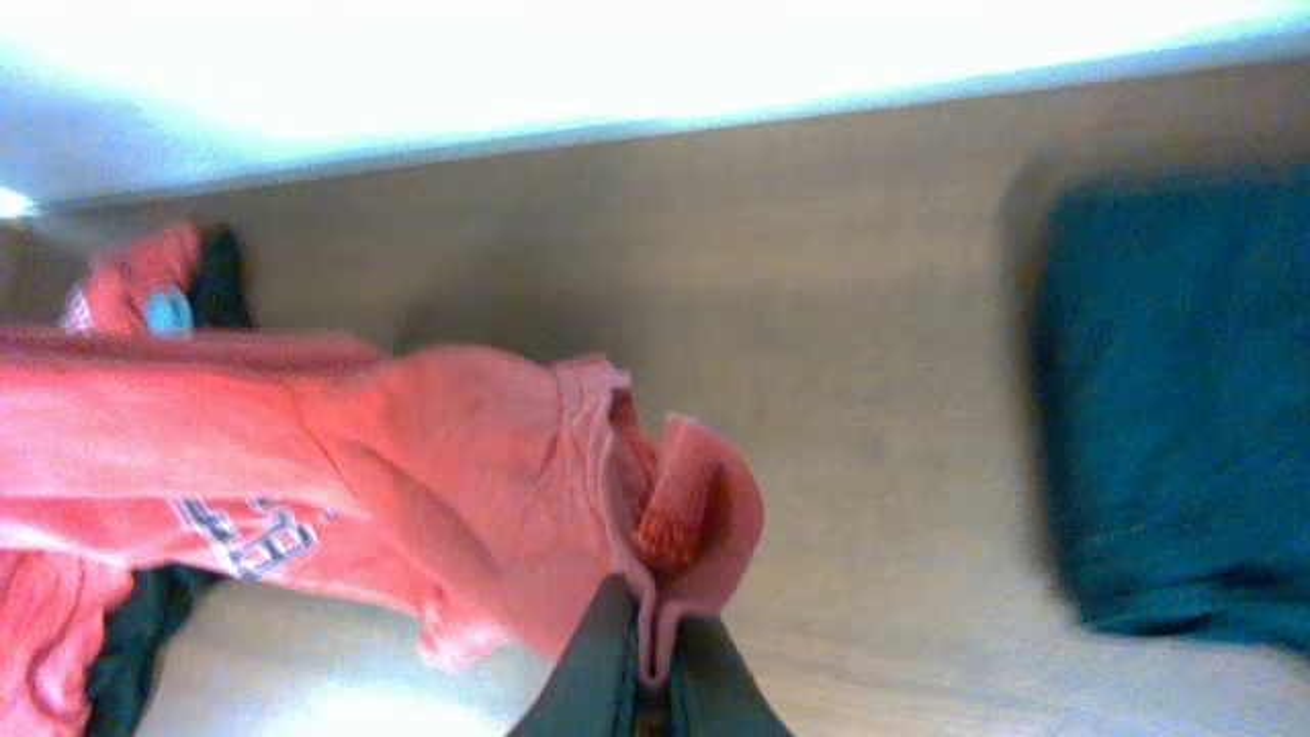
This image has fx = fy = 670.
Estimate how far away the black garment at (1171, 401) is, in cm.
36.0
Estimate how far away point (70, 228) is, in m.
0.815
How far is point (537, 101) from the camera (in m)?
0.547
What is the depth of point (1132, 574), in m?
0.319
